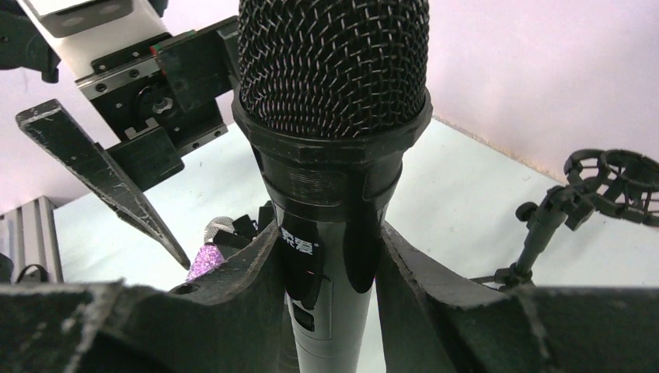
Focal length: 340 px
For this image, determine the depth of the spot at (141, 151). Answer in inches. 9.2
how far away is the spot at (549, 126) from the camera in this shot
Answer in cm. 53.1
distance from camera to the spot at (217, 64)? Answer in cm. 22.6
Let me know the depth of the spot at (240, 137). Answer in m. 0.726
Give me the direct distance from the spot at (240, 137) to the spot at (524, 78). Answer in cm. 54.6
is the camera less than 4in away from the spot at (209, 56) no
